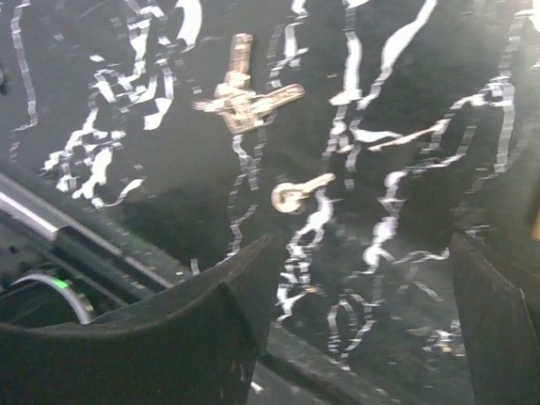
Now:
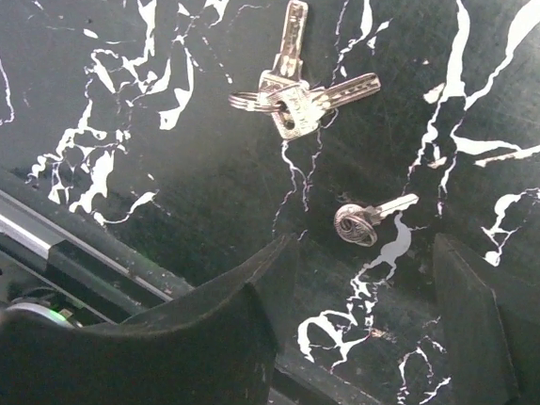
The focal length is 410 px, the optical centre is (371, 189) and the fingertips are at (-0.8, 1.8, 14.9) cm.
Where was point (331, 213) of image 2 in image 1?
[271, 191]
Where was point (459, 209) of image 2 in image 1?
[362, 184]
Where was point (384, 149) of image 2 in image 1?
[306, 140]
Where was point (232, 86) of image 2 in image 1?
[199, 95]
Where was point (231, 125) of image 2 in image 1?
[198, 125]
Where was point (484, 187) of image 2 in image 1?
[378, 167]
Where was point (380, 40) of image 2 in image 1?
[302, 60]
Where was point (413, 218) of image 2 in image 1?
[332, 192]
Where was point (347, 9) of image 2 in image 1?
[277, 40]
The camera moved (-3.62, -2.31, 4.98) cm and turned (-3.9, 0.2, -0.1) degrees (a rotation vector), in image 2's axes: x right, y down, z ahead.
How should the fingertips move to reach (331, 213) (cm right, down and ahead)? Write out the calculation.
In image 1: (271, 191)
Lens distortion: small
Corrected for the turn = (271, 191) rotated by (3.9, -0.2, 0.1) degrees = (269, 163)
Shift in x = 269 - 331 = -62 px
Pixels from centre = 269 - 371 = -102 px
Depth = (focal length · move right - pixels from centre · move ahead) / shift = (410 · (-3.62) - (-102) · 4.98) / (-62) = (-1484.2 - (-507.96)) / (-62) = -976.24 / (-62) = 15.7 cm
Right of the camera = (x - centre x) · depth / focal length = (331 - 371) · 15.7 / 410 = -1.5 cm
Down from the camera = (y - centre y) · depth / focal length = (213 - 189) · 15.7 / 410 = 0.9 cm
From the fingertips = (right, down, depth) - fingertips = (-1.5, 0.9, 15.7) - (-0.8, 1.8, 14.9) = (-0.7, -0.9, 0.8) cm
Would closing now pinch that exact spot? maybe
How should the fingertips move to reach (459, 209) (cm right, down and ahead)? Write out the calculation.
In image 1: (362, 184)
Lens distortion: small
Corrected for the turn = (362, 184) rotated by (3.9, -0.2, 0.1) degrees = (361, 156)
Shift in x = 361 - 459 = -98 px
Pixels from centre = 361 - 371 = -10 px
Depth = (focal length · move right - pixels from centre · move ahead) / shift = (410 · (-3.62) - (-10) · 4.98) / (-98) = (-1484.2 - (-49.8)) / (-98) = -1434.4 / (-98) = 14.6 cm
Right of the camera = (x - centre x) · depth / focal length = (459 - 371) · 14.6 / 410 = 3.1 cm
Down from the camera = (y - centre y) · depth / focal length = (209 - 189) · 14.6 / 410 = 0.7 cm
From the fingertips = (right, down, depth) - fingertips = (3.1, 0.7, 14.6) - (-0.8, 1.8, 14.9) = (3.9, -1.1, -0.3) cm
Would closing now pinch that exact spot? maybe
